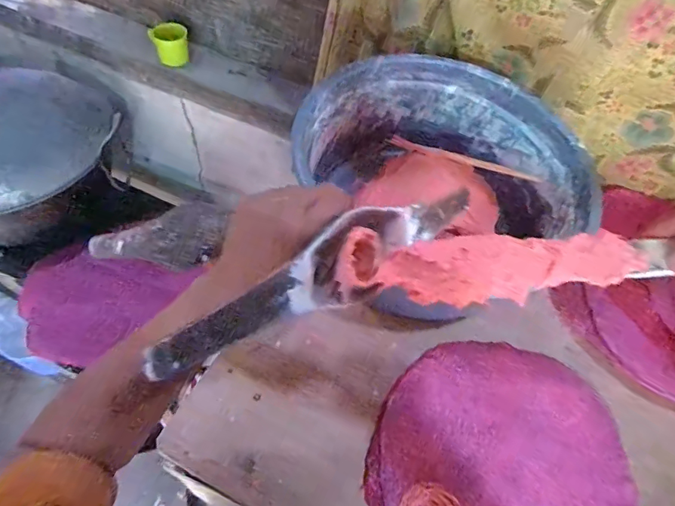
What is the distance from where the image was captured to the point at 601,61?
67.7 cm

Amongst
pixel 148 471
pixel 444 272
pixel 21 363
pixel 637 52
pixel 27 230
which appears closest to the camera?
pixel 444 272

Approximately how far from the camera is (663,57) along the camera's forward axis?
2.085ft

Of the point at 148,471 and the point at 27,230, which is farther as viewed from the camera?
the point at 148,471

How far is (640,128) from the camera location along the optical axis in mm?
728

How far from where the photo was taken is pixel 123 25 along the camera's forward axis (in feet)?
3.85

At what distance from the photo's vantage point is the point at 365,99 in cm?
73.8

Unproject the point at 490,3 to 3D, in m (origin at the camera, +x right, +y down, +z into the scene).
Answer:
(0.228, -0.372, 0.684)

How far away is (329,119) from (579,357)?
1.669 ft

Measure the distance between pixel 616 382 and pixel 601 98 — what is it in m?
0.43

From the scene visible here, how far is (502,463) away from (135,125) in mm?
1208

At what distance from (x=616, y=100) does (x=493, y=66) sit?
0.636 ft

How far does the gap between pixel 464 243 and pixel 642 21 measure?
0.57 metres

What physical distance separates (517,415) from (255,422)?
341mm

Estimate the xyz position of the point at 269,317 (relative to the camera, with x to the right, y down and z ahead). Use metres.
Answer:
(-0.041, 0.038, 0.274)

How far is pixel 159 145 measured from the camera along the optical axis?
1.32 meters

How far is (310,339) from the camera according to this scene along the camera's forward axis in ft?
2.10

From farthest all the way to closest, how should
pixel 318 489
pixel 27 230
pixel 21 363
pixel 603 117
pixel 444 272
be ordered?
pixel 27 230 > pixel 21 363 > pixel 603 117 > pixel 318 489 > pixel 444 272

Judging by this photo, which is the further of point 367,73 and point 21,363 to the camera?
point 21,363

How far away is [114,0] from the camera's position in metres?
1.20

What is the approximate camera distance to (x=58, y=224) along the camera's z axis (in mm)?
1133

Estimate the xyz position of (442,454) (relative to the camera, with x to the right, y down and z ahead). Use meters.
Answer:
(0.130, 0.251, 0.571)

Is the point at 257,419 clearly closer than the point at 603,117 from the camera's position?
Yes
